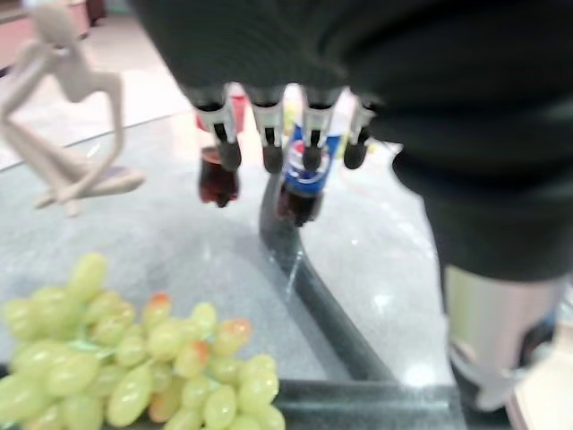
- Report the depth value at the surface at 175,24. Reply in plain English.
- It's roughly 6.2 centimetres from the lens.
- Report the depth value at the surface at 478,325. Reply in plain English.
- It's roughly 6.7 centimetres from the lens.
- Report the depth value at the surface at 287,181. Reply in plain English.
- It's roughly 37.1 centimetres from the lens.
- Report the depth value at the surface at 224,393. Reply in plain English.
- It's roughly 18.9 centimetres from the lens.
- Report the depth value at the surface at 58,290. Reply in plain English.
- It's roughly 20.2 centimetres from the lens.
